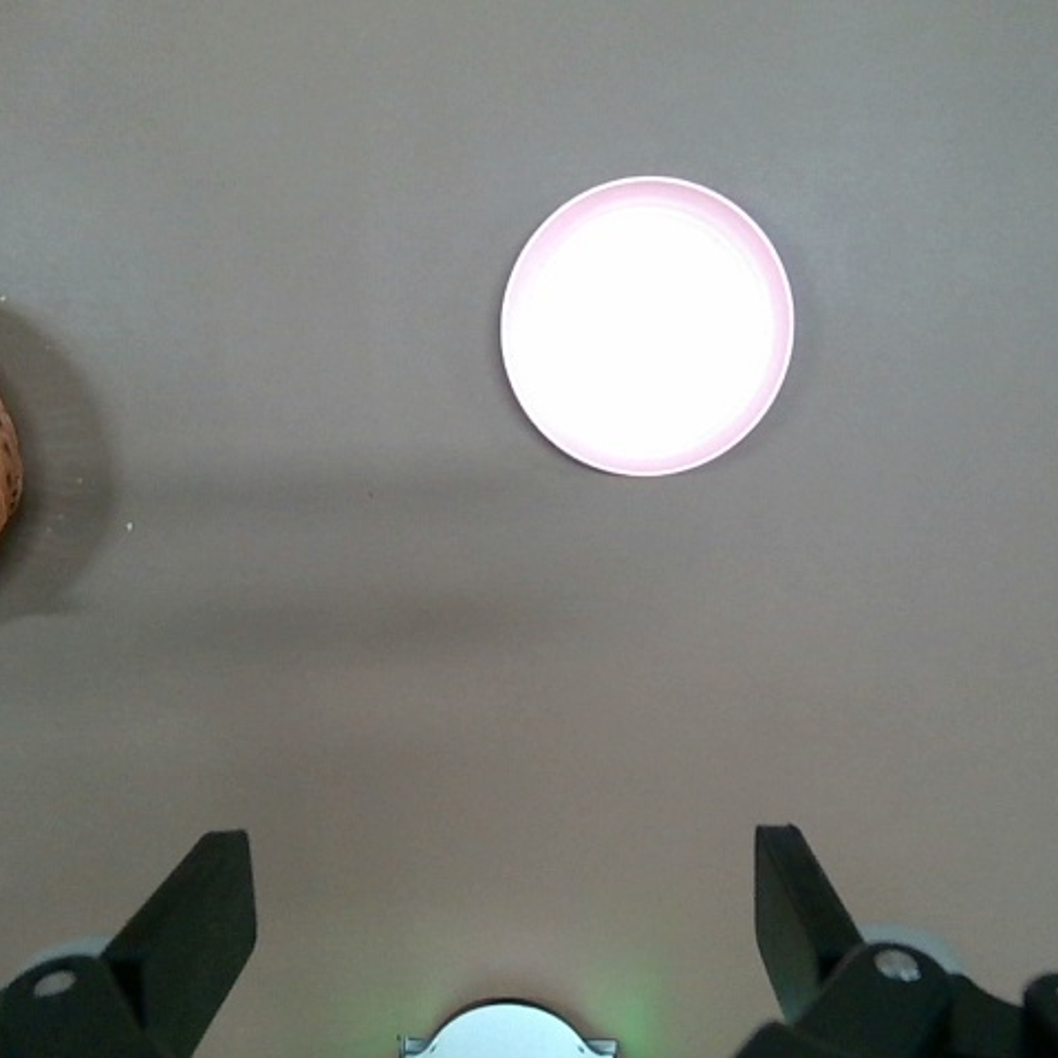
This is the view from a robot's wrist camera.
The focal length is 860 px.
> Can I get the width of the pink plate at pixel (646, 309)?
0.195 metres.
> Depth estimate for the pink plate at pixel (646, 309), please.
0.578 metres.
